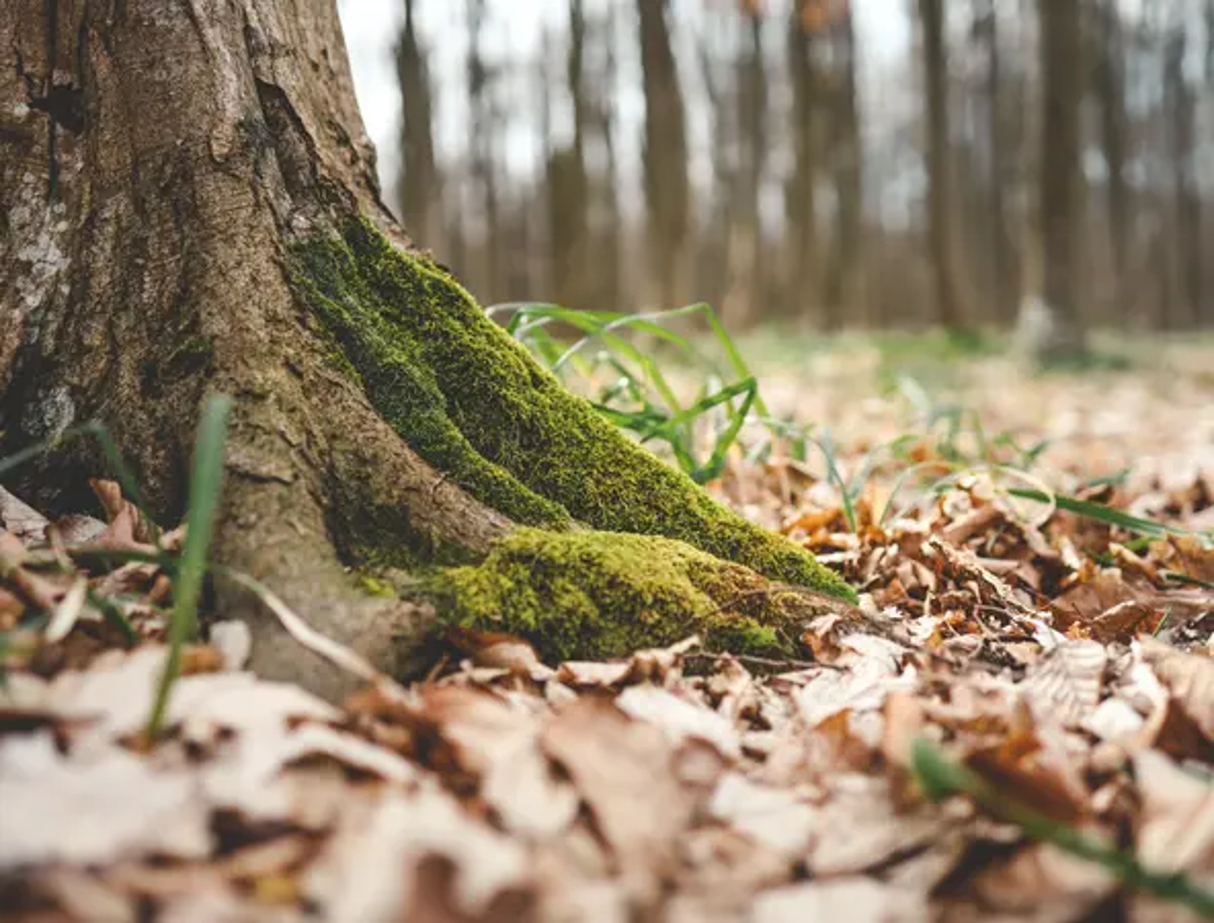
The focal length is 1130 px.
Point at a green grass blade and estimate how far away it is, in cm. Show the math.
Location: (193, 546)
Edge pixels: (152, 739), (222, 394)
Size in pixels = sqrt((222 - 152)^2 + (739 - 394)^2) = 352 px
Real size ≈ 15.3 cm
Distance from the camera = focal length * real size / size in pixels = 1130 * 15.3 / 352 = 49.1 cm
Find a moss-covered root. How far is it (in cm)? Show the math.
Location: (509, 411)
Edge pixels: (292, 263), (850, 595)
Size in pixels = sqrt((850 - 292)^2 + (595 - 263)^2) = 649 px
Real size ≈ 42.6 cm
Distance from the camera = focal length * real size / size in pixels = 1130 * 42.6 / 649 = 74.2 cm
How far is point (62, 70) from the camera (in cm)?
69.5
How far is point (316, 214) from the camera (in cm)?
72.3
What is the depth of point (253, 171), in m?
0.690
